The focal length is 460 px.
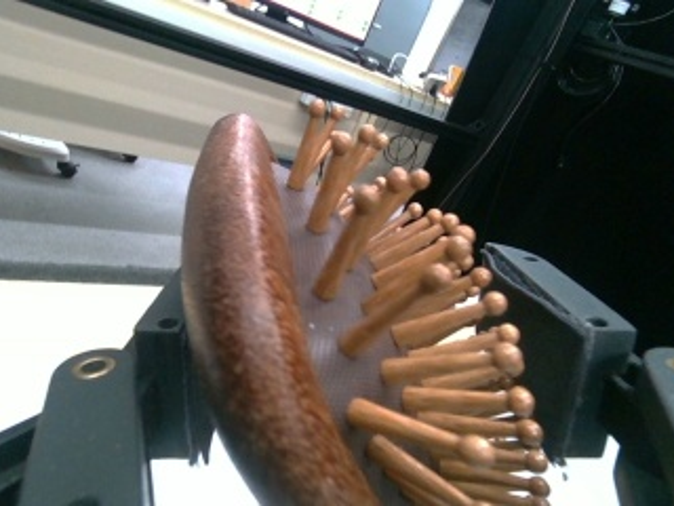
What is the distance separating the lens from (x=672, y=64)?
1073 mm

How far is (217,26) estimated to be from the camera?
1.103 m

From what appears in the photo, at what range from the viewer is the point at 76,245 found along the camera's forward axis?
130.2 cm

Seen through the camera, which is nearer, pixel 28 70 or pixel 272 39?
pixel 28 70

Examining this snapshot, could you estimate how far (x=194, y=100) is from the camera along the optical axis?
1.215 metres

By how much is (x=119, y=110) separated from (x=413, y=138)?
37.94 inches

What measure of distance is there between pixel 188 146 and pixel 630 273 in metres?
1.231

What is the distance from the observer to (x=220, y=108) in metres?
1.259

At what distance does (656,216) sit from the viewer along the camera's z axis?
1158 mm

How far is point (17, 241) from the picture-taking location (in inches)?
47.63

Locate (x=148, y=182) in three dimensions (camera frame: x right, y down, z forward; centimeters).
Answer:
(-76.0, -28.5, 179.8)

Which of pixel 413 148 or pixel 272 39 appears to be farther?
pixel 413 148

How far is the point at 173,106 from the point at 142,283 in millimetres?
505

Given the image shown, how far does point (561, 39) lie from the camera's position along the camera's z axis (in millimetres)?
1201

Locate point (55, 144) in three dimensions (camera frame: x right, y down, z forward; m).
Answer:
(-0.983, -0.380, 1.534)

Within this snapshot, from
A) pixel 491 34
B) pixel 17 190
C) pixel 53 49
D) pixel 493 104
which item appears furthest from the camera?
pixel 17 190

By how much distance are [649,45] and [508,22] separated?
33.9 cm

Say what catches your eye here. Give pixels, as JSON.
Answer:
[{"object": "ball-tipped pins", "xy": [432, 348]}]
